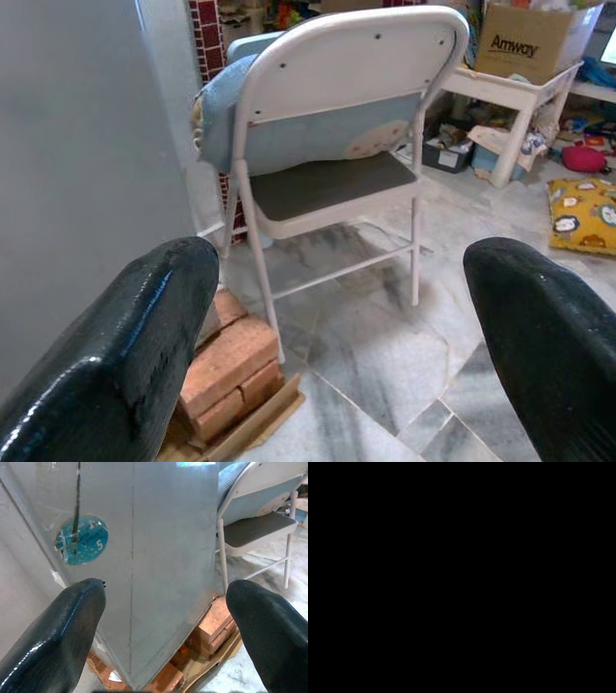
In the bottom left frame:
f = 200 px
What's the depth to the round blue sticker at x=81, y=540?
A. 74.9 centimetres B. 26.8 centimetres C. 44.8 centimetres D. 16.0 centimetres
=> B
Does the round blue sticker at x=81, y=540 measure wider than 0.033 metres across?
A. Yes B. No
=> A
